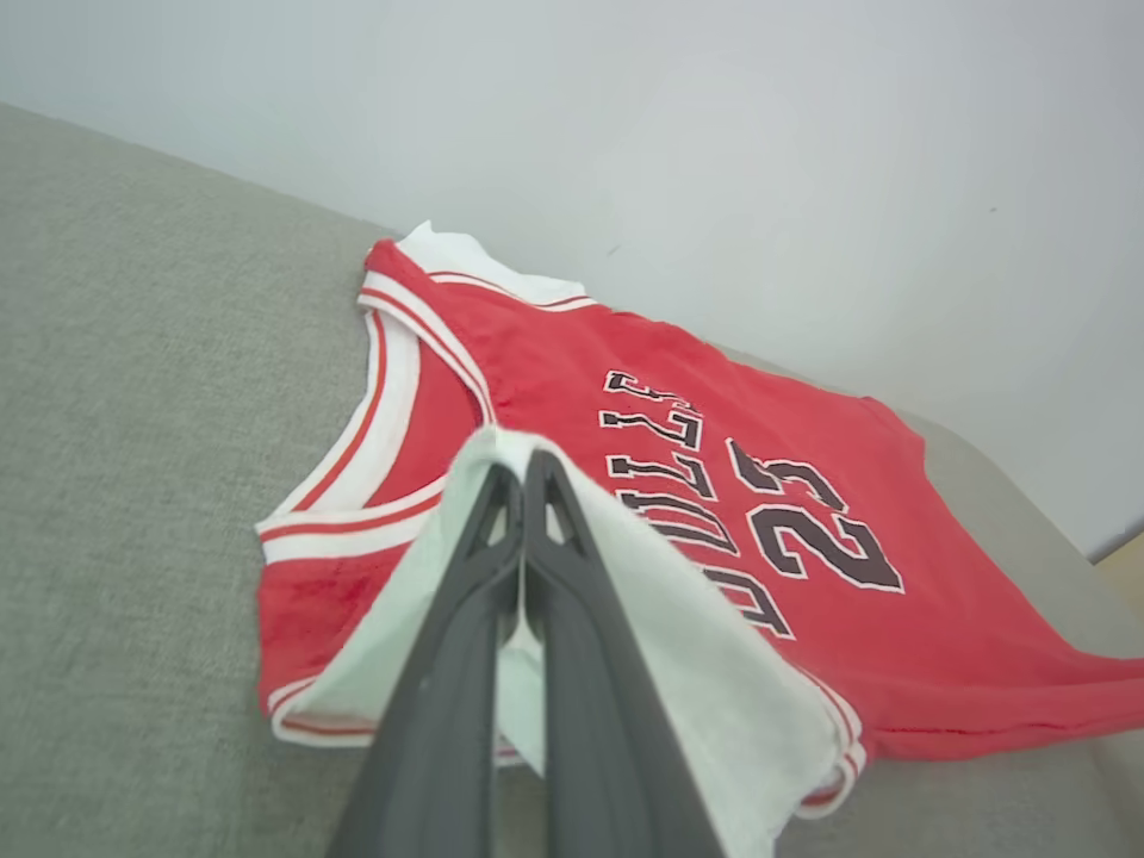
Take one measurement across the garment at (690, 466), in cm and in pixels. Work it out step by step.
True span ≈ 44.3 cm
Edges: (376, 246), (1077, 737)
Span in the image = √((1077 − 376)² + (737 − 246)²) = 856 px
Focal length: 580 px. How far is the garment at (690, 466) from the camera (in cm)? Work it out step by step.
Depth = focal length × true span / span in the image = 580 × 44.3 / 856 = 30.0 cm
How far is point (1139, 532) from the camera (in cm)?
108.8
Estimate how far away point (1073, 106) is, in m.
0.562
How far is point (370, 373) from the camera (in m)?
0.259
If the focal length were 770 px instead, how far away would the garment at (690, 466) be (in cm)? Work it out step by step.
Depth = focal length × true span / span in the image = 770 × 44.3 / 856 = 39.8 cm
